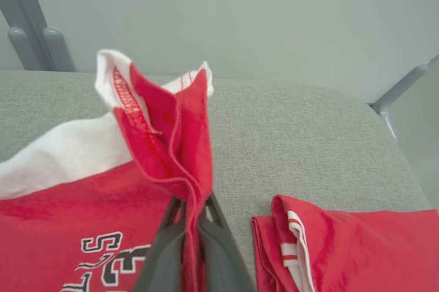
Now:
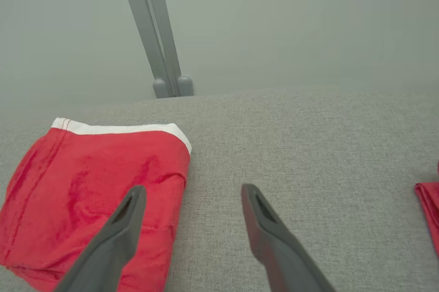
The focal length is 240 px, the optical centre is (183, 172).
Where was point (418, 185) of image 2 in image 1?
[253, 219]
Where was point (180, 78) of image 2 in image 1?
[47, 31]
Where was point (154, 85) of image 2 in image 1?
[10, 35]
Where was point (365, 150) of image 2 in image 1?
[217, 174]
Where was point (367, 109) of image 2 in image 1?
[229, 121]
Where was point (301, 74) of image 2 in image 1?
[190, 48]
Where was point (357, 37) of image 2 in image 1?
[244, 19]
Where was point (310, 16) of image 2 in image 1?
out of view
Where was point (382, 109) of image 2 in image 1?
[242, 123]
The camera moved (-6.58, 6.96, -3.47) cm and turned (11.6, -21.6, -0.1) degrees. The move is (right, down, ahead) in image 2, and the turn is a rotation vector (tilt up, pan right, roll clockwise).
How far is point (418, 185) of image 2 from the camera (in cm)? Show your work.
In image 1: (253, 219)
Lens distortion: too large to triangulate
Depth ~ 19.7 cm
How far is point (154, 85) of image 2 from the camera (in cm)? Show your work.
In image 1: (10, 35)
Lens distortion: too large to triangulate
Depth ~ 66.2 cm
